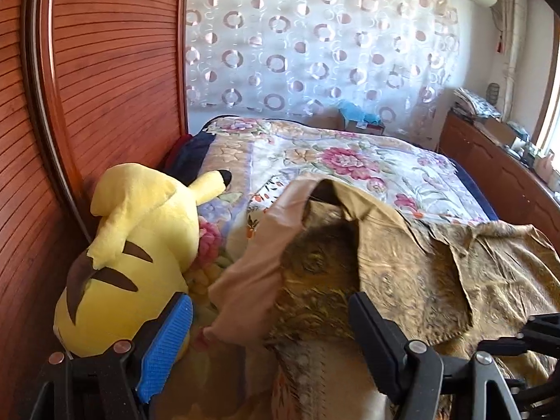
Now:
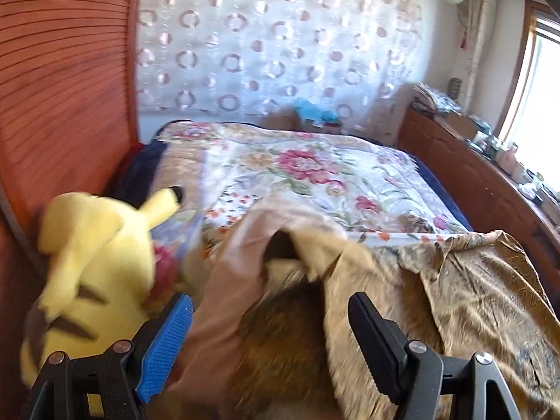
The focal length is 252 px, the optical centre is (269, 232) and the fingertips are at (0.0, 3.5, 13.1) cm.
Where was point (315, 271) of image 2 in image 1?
[352, 213]
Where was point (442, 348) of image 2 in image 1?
[470, 318]
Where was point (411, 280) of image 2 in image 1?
[442, 252]
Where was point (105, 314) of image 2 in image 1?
[147, 272]
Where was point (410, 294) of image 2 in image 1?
[440, 264]
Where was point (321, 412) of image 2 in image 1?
[350, 354]
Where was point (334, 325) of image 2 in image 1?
[366, 264]
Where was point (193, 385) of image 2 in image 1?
[229, 323]
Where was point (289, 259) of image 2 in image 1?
[330, 203]
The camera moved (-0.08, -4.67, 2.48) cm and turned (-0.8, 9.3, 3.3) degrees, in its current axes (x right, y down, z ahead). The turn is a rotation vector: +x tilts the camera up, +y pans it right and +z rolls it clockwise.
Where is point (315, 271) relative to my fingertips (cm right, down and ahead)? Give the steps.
In image 1: (352, 213)
Lens distortion: small
With the camera's turn undone = (352, 213) rotated by (0.8, -9.3, -3.3) degrees = (307, 207)
Shift in y = 207 − 271 = -64 px
Pixels from centre = 207 − 232 = -25 px
Depth = (focal length × move down − pixels from centre × move ahead) / shift = (252 × (-4.67) − (-25) × 2.48) / (-64) = (-1176.84 − (-62)) / (-64) = -1114.84 / (-64) = 17.4 cm
Right of the camera = (x − centre x) × depth / focal length = (315 − 269) × 17.4 / 252 = 3.2 cm
Down from the camera = (y − centre y) × depth / focal length = (271 − 232) × 17.4 / 252 = 2.7 cm
From the fingertips = (right, down, depth) − fingertips = (3.2, 2.7, 17.4) − (0.0, 3.5, 13.1) = (3.2, -0.8, 4.3) cm
Between the fingers? no
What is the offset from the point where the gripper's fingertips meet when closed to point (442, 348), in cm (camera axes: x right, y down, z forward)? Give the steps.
In image 1: (470, 318)
Lens distortion: too large to triangulate
Estimated depth ≈ 20.0 cm
Right of the camera ≈ 18.6 cm
Down from the camera ≈ 12.5 cm
From the fingertips = (right, down, depth) − fingertips = (18.6, 12.5, 20.0) − (0.0, 3.5, 13.1) = (18.6, 9.0, 6.9) cm
Between the fingers? no
